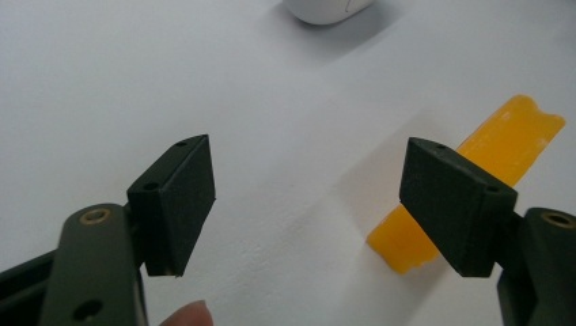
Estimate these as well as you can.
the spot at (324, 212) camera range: 0.184 m
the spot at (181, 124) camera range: 0.210 m
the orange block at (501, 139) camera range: 0.146 m
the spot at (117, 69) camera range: 0.232 m
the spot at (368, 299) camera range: 0.161 m
